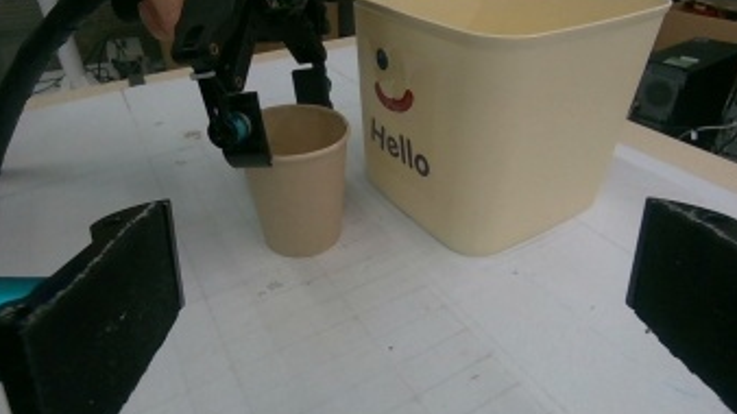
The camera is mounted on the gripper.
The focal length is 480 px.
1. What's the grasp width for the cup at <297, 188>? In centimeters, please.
The span of the cup at <297, 188> from edge to edge is 5.8 centimeters.
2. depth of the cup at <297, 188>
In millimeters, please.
The cup at <297, 188> has a depth from the camera of 277 millimeters.
